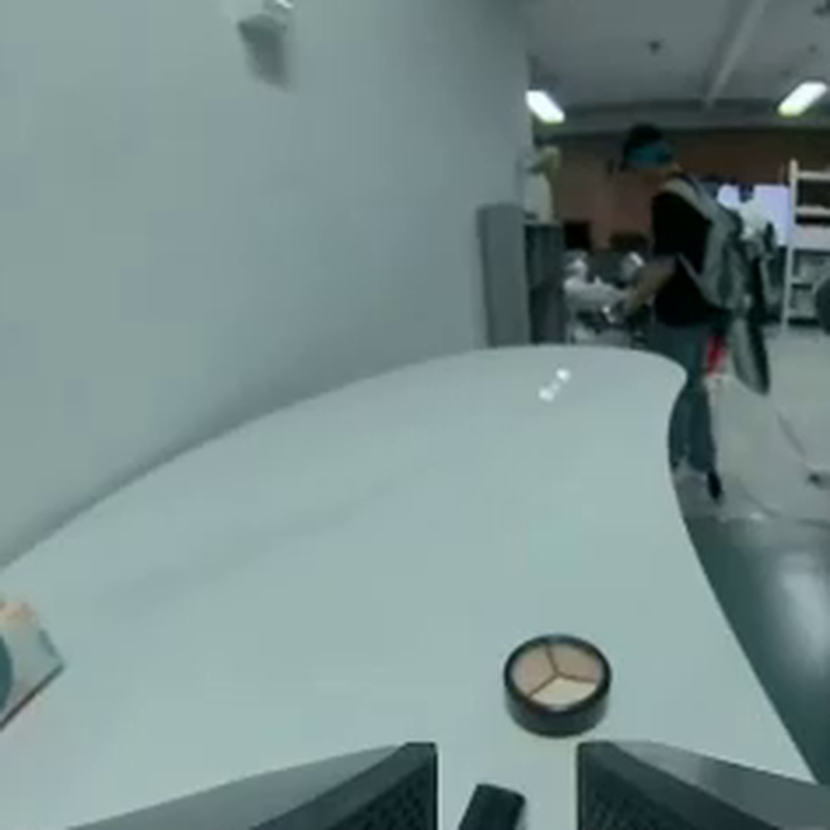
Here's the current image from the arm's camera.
how wide would u say the round compact is
No need to be exact.
Roughly 45 mm.
How much distance separates the camera from the round compact? No need to be exact.
Roughly 226 mm.
